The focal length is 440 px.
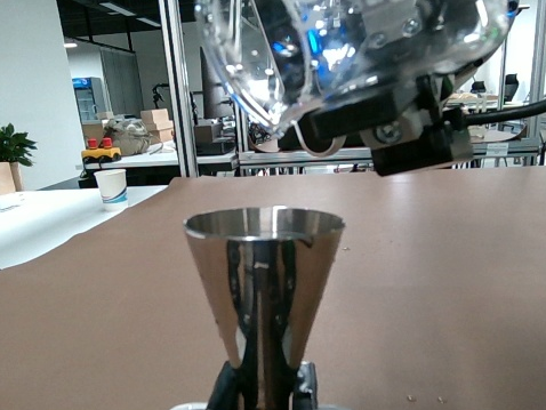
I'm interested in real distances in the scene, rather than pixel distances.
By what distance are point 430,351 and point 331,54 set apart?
0.883 feet

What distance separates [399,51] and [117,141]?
6.620 feet

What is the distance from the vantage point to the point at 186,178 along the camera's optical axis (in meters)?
1.255

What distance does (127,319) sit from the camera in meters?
0.452

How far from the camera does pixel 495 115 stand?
258 millimetres

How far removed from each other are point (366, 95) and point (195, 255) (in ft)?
0.345

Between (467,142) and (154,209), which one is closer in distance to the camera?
(467,142)

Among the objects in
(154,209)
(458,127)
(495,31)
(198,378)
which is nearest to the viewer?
(495,31)

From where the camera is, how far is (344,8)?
171mm

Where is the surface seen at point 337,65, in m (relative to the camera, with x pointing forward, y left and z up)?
(0.179, -0.026, 0.055)

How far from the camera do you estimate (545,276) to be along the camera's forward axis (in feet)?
1.538

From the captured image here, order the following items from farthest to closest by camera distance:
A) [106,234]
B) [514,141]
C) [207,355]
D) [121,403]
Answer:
1. [514,141]
2. [106,234]
3. [207,355]
4. [121,403]

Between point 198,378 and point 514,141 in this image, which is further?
point 514,141

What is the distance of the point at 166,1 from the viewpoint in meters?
1.153

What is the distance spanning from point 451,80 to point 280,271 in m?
0.143

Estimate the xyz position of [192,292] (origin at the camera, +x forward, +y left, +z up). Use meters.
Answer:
(0.505, 0.092, -0.101)

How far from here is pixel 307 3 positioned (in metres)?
0.174

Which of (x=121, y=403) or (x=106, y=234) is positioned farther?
(x=106, y=234)

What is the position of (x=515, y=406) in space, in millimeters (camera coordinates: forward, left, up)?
(277, -162, -134)

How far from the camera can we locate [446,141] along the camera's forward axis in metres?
0.221

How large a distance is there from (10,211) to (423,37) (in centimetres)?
111.6

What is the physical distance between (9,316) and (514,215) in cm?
72.8

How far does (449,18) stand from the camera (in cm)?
16.9
